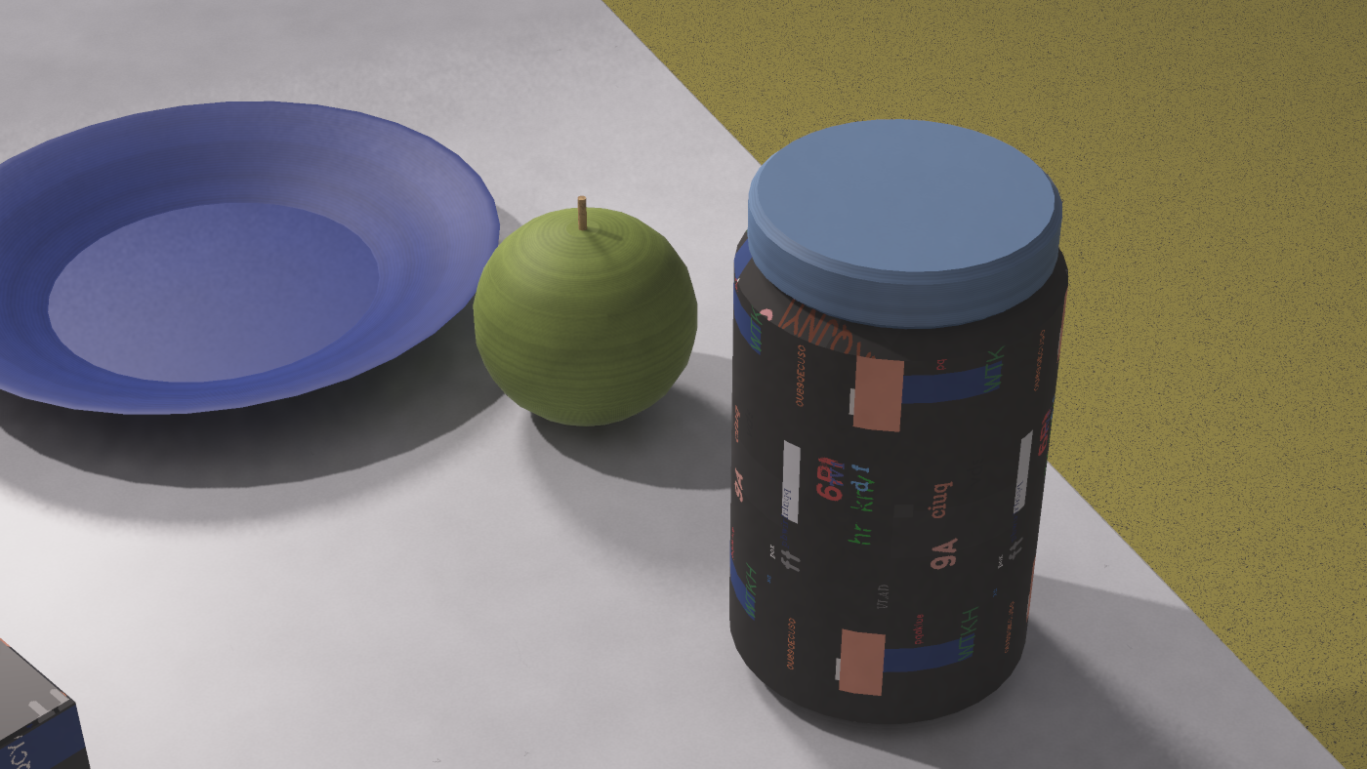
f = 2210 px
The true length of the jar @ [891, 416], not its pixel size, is 15 centimetres.
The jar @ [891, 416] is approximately 8 centimetres in width.
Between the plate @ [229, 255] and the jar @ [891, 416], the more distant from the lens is the plate.
